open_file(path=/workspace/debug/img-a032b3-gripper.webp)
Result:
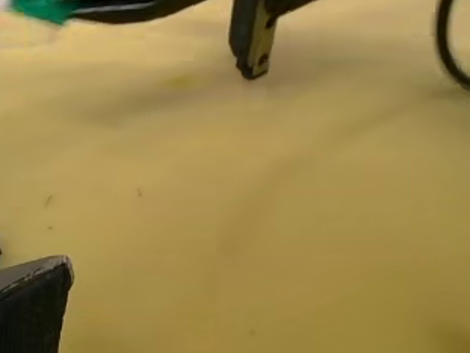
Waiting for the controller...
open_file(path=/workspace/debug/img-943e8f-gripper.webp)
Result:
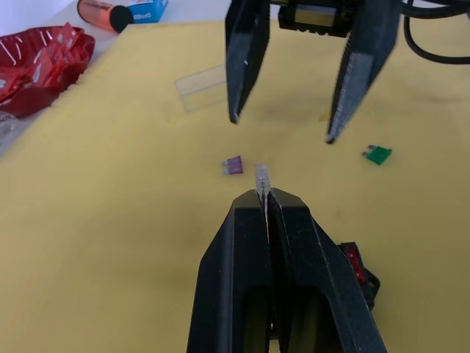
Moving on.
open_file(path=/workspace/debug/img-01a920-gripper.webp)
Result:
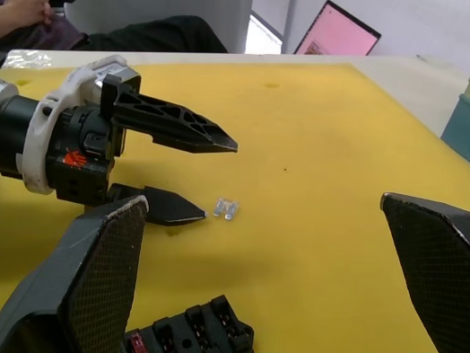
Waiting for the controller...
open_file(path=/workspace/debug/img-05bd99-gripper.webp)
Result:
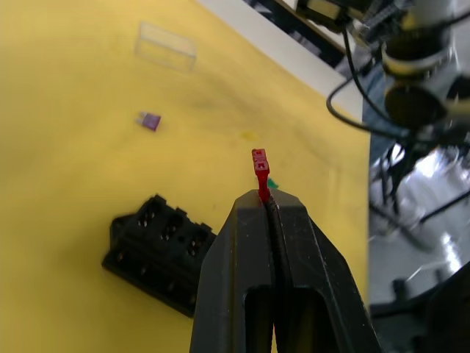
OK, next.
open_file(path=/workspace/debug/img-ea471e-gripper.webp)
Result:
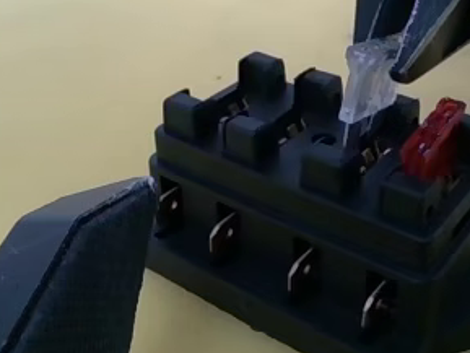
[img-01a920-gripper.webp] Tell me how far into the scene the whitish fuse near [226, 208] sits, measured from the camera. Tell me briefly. Close to 28.8cm.
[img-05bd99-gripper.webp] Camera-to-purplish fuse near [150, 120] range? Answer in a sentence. It's 25.9cm away.
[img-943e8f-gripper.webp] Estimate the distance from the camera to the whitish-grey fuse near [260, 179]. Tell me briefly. 10.1cm.
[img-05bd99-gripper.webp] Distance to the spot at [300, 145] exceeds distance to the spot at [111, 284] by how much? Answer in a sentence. The spot at [300, 145] is farther by 20.6cm.
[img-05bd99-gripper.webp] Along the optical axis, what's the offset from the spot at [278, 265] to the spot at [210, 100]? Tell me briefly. Roughly 26.7cm farther from the camera.
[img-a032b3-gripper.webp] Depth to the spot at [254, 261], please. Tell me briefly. 15.5cm or so.
